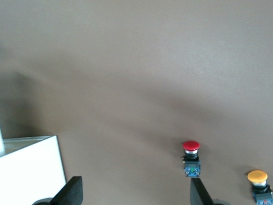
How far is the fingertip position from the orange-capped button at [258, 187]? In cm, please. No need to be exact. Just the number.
35

